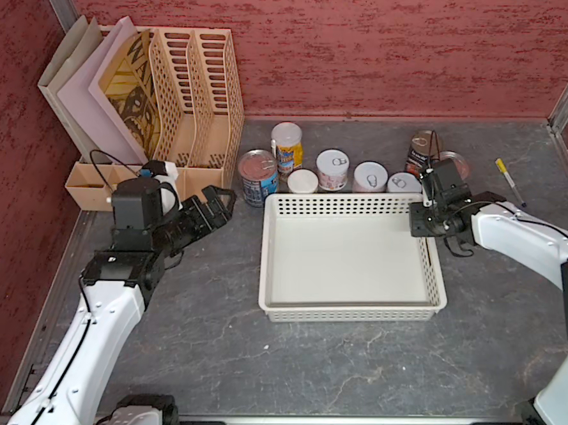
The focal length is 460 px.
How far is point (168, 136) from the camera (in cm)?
112.6
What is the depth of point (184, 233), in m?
0.70
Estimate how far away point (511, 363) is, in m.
0.85
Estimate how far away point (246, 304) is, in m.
0.91
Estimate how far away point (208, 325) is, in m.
0.89
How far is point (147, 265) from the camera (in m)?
0.58
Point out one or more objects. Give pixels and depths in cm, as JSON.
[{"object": "dark red labelled can", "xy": [423, 143], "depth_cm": 104.8}, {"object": "yellow labelled tall can", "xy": [285, 136], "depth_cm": 101.1}, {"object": "brown patterned magazine", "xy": [127, 85], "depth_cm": 99.0}, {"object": "blue labelled can", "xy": [257, 169], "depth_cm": 99.0}, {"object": "small green can white lid", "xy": [400, 182], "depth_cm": 103.0}]
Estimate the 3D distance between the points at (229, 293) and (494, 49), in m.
0.82
